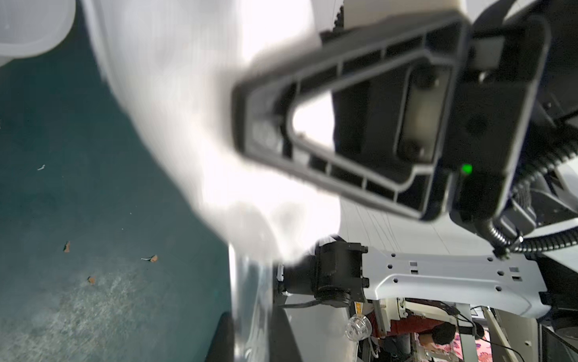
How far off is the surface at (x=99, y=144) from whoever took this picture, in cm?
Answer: 21.1 centimetres.
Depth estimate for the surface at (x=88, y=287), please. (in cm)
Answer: 19.1 centimetres.
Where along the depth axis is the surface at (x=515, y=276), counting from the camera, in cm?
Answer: 39.3 centimetres.
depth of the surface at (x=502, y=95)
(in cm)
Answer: 10.1 centimetres.
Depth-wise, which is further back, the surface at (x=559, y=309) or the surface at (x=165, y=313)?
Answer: The surface at (x=559, y=309).
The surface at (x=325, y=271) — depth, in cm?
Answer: 44.4 centimetres.
